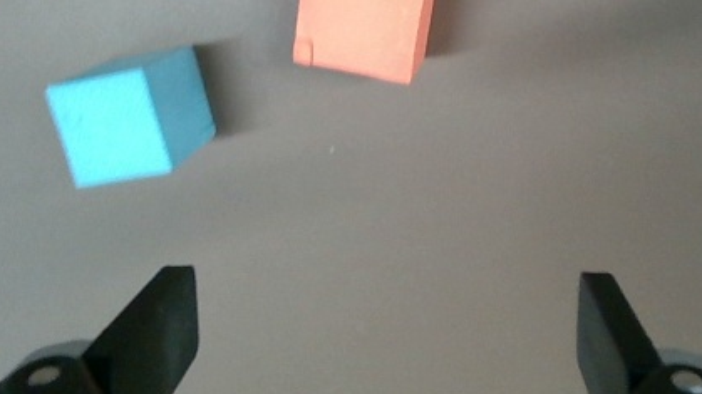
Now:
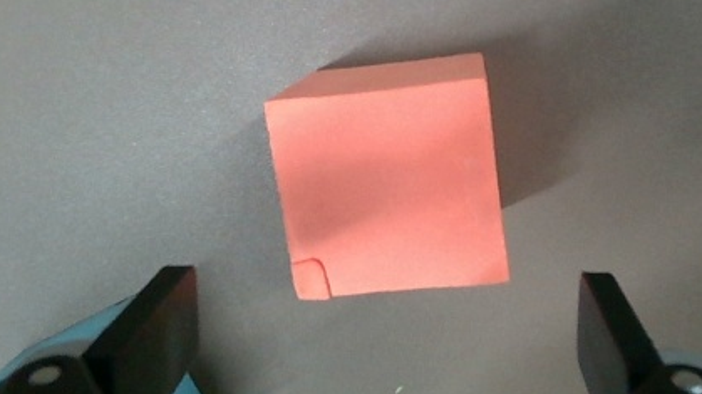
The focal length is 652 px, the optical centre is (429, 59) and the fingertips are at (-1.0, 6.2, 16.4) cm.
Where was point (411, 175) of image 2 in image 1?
[374, 9]
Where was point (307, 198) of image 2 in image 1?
[314, 6]
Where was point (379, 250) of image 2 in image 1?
[345, 46]
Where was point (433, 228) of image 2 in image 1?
[377, 42]
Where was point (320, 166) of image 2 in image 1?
out of view
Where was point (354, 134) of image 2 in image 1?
out of view
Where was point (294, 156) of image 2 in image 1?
out of view
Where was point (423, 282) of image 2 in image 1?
[362, 70]
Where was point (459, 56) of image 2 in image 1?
out of view
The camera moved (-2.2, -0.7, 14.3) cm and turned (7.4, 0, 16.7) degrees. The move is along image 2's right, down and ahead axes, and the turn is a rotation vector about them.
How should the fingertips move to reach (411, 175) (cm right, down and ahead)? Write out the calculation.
In image 1: (374, 9)
Lens distortion: small
Corrected for the turn = (374, 9) rotated by (-7.4, 0, -16.7) degrees = (374, 110)
Parallax in y = 110 - 175 = -65 px
Pixels from centre = 110 - 59 = 51 px
Depth = (focal length * move down - pixels from centre * move ahead) / parallax = (652 * (-0.7) - 51 * 14.3) / (-65) = (-456.4 - 729.3) / (-65) = -1185.7 / (-65) = 18.2 cm
Right of the camera = (x - centre x) * depth / focal length = (411 - 429) * 18.2 / 652 = -0.5 cm
Down from the camera = (y - centre y) * depth / focal length = (175 - 59) * 18.2 / 652 = 3.2 cm
Offset = (right, down, depth) - fingertips = (-0.5, 3.2, 18.2) - (-1.0, 6.2, 16.4) = (0.5, -3.0, 1.8) cm
Between the fingers? no
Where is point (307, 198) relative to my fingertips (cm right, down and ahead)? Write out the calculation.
In image 1: (314, 6)
Lens distortion: small
Corrected for the turn = (314, 6) rotated by (-7.4, 0, -16.7) degrees = (316, 124)
Parallax in y = 124 - 198 = -74 px
Pixels from centre = 124 - 59 = 65 px
Depth = (focal length * move down - pixels from centre * move ahead) / parallax = (652 * (-0.7) - 65 * 14.3) / (-74) = (-456.4 - 929.5) / (-74) = -1385.9 / (-74) = 18.7 cm
Right of the camera = (x - centre x) * depth / focal length = (307 - 429) * 18.7 / 652 = -3.5 cm
Down from the camera = (y - centre y) * depth / focal length = (198 - 59) * 18.7 / 652 = 4.0 cm
Offset = (right, down, depth) - fingertips = (-3.5, 4.0, 18.7) - (-1.0, 6.2, 16.4) = (-2.5, -2.2, 2.3) cm
Between the fingers? no
